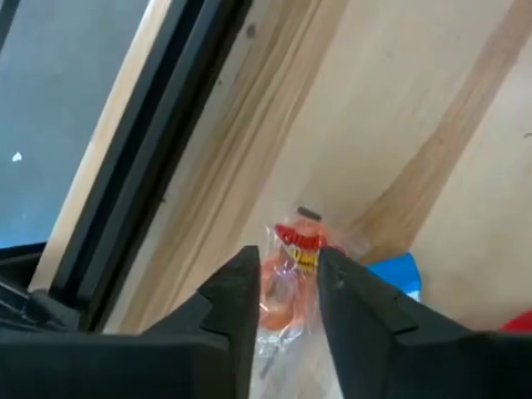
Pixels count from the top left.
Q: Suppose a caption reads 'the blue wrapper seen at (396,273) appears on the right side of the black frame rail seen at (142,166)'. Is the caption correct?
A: yes
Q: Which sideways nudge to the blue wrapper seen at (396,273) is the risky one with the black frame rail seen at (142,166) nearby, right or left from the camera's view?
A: left
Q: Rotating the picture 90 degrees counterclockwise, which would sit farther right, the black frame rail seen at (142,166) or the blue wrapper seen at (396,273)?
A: the blue wrapper
